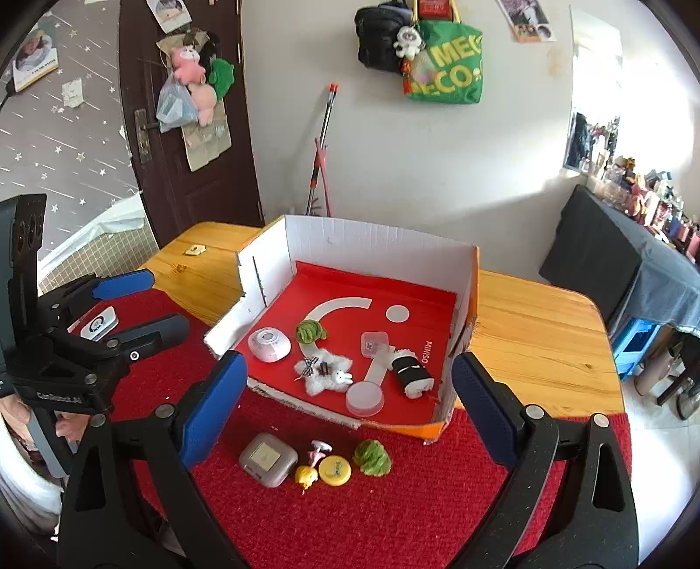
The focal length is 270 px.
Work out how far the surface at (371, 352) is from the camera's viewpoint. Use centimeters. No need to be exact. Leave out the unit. 32
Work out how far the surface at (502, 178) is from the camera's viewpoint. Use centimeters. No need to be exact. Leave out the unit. 107
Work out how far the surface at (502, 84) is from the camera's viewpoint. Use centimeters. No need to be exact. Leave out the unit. 80
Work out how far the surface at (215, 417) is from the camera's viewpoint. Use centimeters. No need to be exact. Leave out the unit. 8
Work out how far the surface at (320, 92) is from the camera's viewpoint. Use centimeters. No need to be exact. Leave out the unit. 116
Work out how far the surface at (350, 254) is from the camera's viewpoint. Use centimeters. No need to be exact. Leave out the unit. 40
